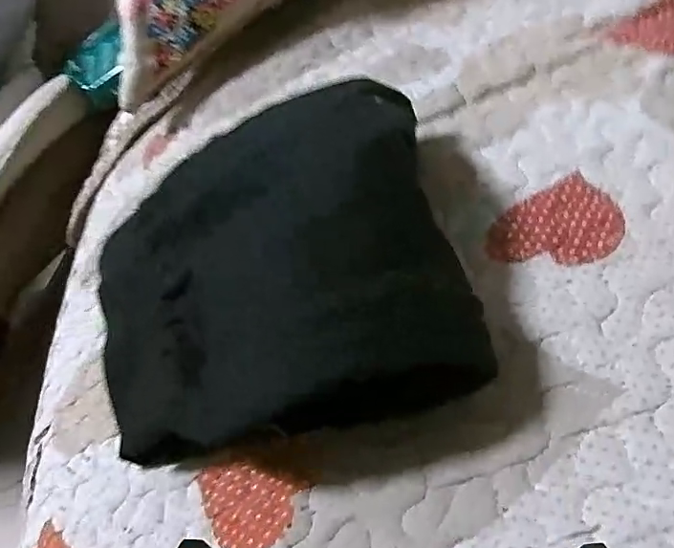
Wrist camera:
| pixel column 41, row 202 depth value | 59.2 centimetres |
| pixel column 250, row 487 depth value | 23.0 centimetres |
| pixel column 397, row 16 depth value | 45.0 centimetres |
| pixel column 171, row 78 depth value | 48.8 centimetres |
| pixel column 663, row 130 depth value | 25.3 centimetres |
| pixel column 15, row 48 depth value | 73.8 centimetres |
